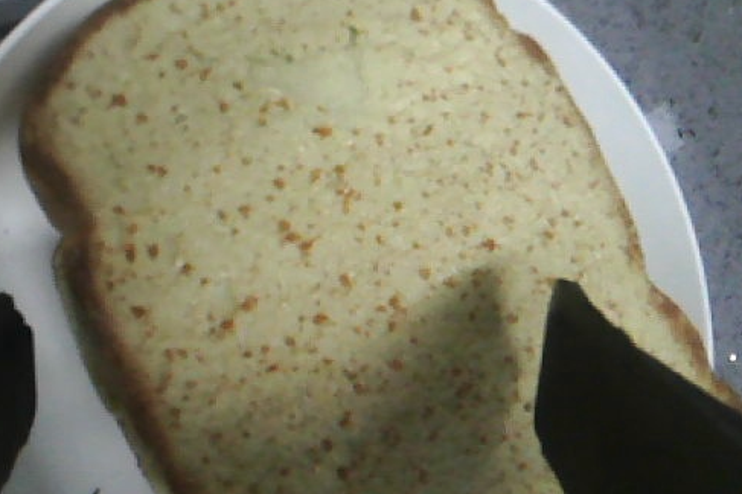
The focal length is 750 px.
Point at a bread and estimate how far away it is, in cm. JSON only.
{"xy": [319, 183], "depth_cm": 13.1}
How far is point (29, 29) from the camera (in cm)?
13.6
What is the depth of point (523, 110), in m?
0.149
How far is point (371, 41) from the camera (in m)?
0.138
